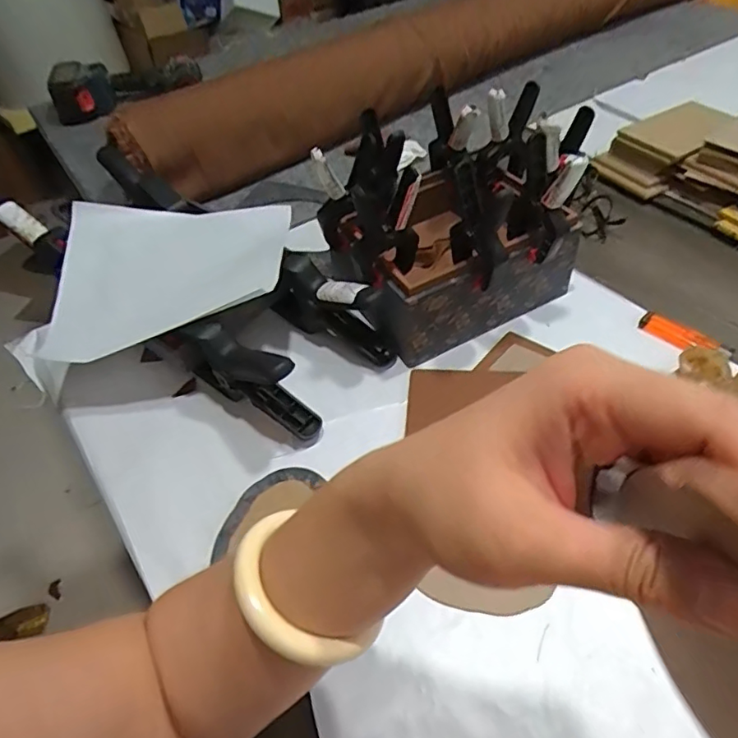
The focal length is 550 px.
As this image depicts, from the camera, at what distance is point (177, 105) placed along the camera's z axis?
2.318 ft

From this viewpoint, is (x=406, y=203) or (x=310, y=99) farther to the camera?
(x=310, y=99)

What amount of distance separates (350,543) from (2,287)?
184.6 centimetres

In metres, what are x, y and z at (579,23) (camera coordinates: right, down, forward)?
(0.562, -0.921, 1.470)

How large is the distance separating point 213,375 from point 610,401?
1.423 ft

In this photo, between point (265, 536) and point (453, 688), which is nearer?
point (265, 536)

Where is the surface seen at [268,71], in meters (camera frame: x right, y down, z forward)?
(-0.141, -0.415, 0.772)

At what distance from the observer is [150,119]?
0.760 metres

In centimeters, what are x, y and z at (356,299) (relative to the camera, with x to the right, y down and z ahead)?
(-1.2, -6.4, 51.1)

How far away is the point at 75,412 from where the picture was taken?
1.830 ft

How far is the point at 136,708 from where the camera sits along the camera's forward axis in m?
0.269

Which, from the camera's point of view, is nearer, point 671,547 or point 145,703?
point 671,547

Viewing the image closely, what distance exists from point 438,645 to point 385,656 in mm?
37

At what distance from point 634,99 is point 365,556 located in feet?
3.343

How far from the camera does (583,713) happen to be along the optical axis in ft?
1.171

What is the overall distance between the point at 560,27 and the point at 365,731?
1659 millimetres

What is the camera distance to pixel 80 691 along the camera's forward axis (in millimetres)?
256

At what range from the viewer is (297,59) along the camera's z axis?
843 mm

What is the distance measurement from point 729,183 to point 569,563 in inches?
28.46

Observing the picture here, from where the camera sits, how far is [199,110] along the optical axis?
74.9 centimetres

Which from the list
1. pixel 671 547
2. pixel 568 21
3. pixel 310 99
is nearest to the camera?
pixel 671 547

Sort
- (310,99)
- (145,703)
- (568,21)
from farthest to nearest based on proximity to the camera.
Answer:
(568,21), (310,99), (145,703)

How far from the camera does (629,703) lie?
0.360 meters
